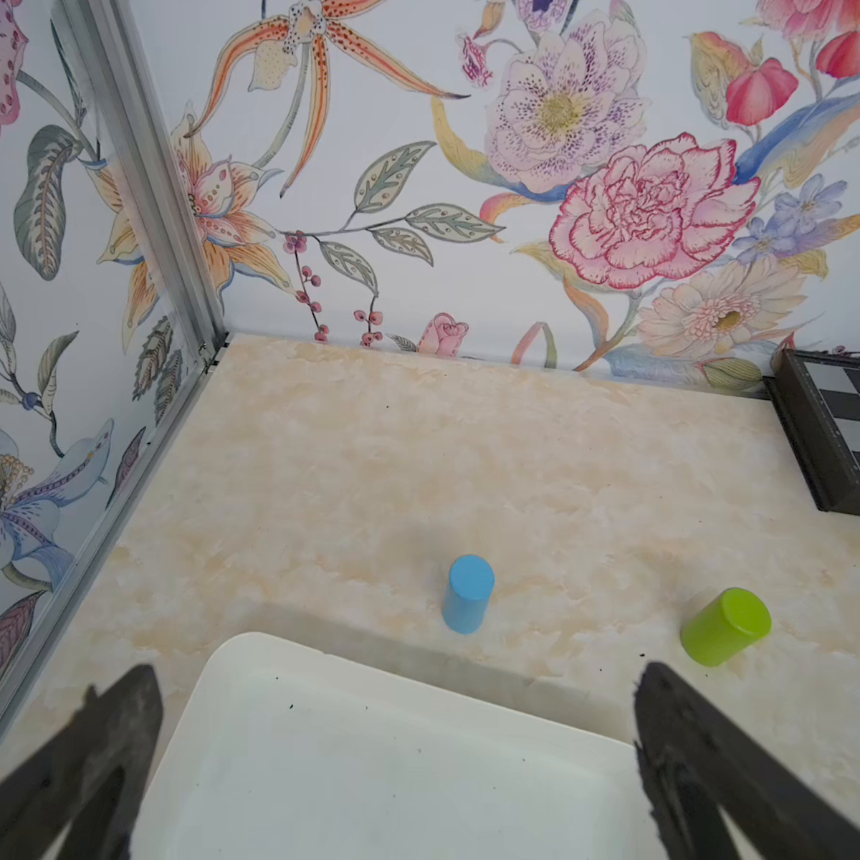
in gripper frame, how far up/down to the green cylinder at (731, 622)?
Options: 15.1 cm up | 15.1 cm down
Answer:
15.1 cm down
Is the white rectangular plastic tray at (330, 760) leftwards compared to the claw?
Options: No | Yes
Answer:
Yes
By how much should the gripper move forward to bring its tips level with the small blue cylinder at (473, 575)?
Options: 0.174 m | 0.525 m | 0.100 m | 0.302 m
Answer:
0.174 m
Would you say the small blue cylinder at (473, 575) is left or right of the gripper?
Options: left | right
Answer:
right
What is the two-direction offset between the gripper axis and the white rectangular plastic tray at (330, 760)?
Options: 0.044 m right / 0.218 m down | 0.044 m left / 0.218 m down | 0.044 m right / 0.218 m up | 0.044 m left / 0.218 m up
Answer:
0.044 m left / 0.218 m down
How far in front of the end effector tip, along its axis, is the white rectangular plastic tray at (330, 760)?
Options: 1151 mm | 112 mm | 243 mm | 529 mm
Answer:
112 mm
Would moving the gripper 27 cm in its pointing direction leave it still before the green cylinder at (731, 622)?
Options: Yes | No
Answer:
No
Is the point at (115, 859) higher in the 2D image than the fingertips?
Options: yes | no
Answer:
no
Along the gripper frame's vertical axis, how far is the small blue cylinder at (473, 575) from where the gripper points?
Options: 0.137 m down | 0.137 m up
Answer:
0.137 m down
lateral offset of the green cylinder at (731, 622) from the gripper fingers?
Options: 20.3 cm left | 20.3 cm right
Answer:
20.3 cm right
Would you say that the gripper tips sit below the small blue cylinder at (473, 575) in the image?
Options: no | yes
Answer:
yes
